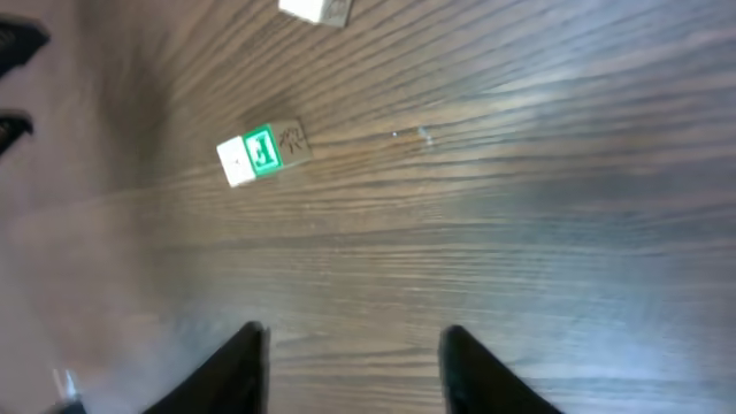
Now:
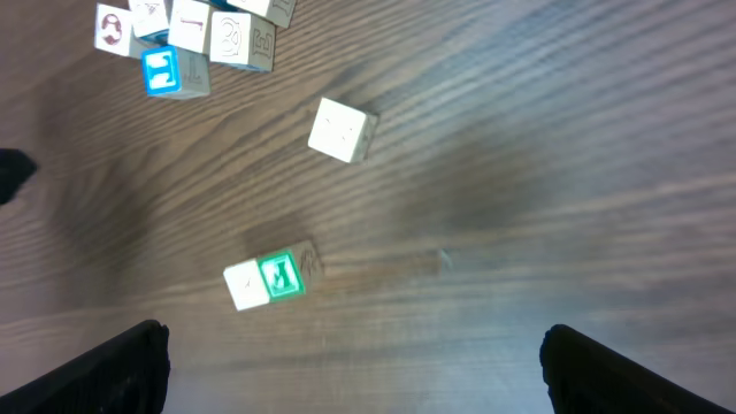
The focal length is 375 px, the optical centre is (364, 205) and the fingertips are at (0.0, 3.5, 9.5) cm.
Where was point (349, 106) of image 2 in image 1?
out of view
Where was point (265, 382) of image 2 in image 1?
[265, 260]
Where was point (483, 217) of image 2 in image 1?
[465, 89]
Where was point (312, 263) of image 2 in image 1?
[296, 142]
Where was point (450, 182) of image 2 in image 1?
[432, 48]
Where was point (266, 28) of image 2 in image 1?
out of view
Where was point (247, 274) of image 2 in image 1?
[236, 151]
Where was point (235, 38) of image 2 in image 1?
out of view
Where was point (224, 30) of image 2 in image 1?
out of view
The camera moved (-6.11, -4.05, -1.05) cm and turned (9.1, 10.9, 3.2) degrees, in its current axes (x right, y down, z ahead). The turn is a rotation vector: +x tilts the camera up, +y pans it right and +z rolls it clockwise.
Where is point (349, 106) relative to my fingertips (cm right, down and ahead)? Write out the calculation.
Match in image 1: out of view, so can't triangulate
Depth by eye ≈ 21.7 cm
Right of the camera = (x − centre x) × depth / focal length = (349 − 364) × 21.7 / 375 = -0.9 cm
Down from the camera = (y − centre y) × depth / focal length = (106 − 205) × 21.7 / 375 = -5.7 cm
From the fingertips = (right, down, depth) − fingertips = (-0.9, -5.7, 21.7) − (0.0, 3.5, 9.5) = (-0.9, -9.2, 12.2) cm
Between the fingers? no
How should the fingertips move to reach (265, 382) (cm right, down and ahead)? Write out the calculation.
Match in image 1: (265, 260)
Lens distortion: small
With the camera's turn undone = (265, 260) rotated by (-9.1, -10.9, -3.2) degrees = (183, 338)
Parallax in x = 183 − 265 = -82 px
Pixels from centre = 183 − 364 = -181 px
Depth = (focal length × move right − pixels from centre × move ahead) / parallax = (375 × (-6.11) − (-181) × (-1.05)) / (-82) = (-2291.25 − 190.05) / (-82) = -2481.3 / (-82) = 30.3 cm
Right of the camera ≈ -8.1 cm
Down from the camera ≈ 14.4 cm
From the fingertips = (right, down, depth) − fingertips = (-8.1, 14.4, 30.3) − (0.0, 3.5, 9.5) = (-8.1, 10.9, 20.8) cm
Between the fingers? no
